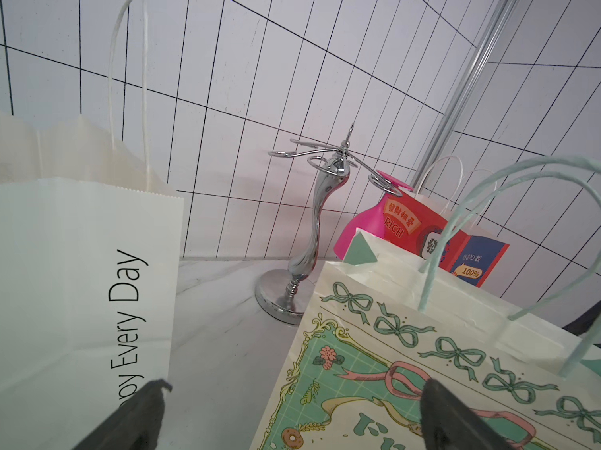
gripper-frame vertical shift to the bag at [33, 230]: up: 3.1 cm
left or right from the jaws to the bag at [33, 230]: left
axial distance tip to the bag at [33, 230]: 6.0 cm
